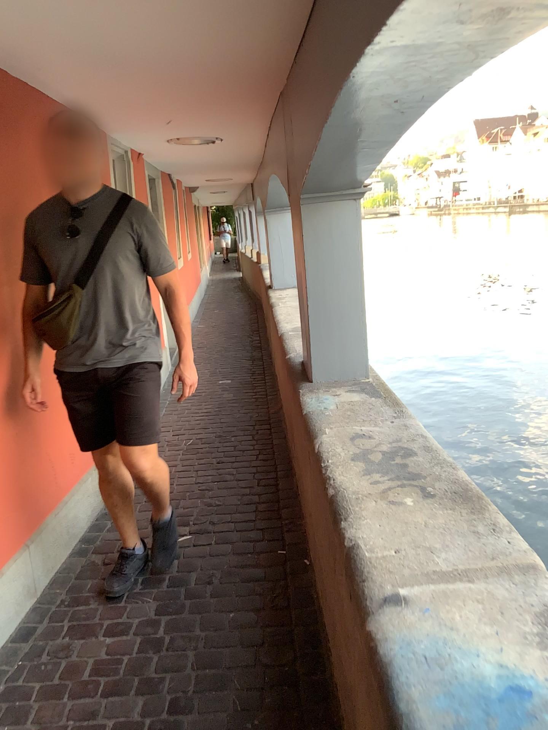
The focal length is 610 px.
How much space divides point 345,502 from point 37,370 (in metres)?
1.41

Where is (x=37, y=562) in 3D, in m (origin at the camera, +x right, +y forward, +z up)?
(-0.92, 2.37, -0.77)

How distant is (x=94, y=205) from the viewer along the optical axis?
2127 millimetres

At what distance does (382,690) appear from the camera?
1.04 meters

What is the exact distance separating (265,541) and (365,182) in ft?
5.20

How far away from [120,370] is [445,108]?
1.35 metres

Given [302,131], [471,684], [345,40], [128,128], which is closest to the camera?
[471,684]

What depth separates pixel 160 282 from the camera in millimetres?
2256

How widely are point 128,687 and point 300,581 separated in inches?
29.2

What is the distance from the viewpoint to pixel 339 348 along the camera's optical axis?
2.80 m

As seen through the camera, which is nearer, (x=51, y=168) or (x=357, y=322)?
(x=51, y=168)

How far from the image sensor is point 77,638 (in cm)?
211

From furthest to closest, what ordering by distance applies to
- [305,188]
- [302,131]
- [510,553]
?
[305,188] → [302,131] → [510,553]

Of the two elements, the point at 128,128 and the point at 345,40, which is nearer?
the point at 345,40

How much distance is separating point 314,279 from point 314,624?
1442 mm

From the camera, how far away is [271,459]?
3514mm

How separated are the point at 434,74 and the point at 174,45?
1100 mm

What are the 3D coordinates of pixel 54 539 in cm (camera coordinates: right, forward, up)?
(-91, 251, -73)

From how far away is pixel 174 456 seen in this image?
3666 millimetres

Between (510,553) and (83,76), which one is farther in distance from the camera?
(83,76)

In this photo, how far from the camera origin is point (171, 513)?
2.94 m

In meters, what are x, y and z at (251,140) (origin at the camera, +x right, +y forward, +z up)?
(-0.16, 4.11, 1.50)

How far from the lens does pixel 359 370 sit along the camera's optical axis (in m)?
2.85
